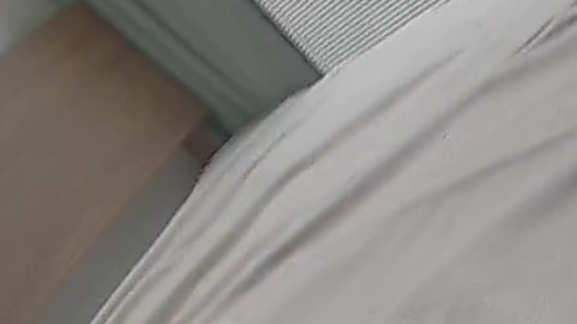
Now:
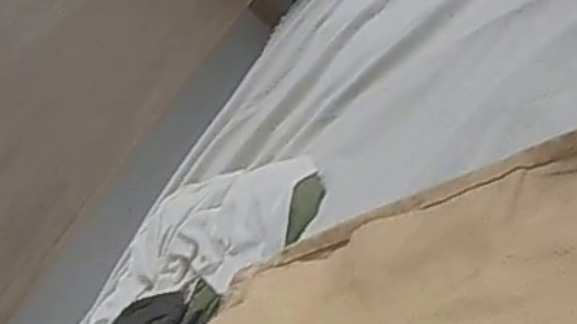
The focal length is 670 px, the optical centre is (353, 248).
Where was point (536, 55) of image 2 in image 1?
[474, 241]
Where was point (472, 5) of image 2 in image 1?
[406, 173]
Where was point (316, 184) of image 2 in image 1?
out of view
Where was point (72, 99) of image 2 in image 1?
out of view
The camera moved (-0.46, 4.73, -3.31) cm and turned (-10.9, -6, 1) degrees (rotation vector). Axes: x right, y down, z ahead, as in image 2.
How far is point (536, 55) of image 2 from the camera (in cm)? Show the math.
Same point in image 1: (474, 241)
Lens distortion: too large to triangulate
Depth ≈ 45.2 cm
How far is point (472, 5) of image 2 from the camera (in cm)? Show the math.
Same point in image 1: (406, 173)
Lens distortion: too large to triangulate
Depth ≈ 60.9 cm
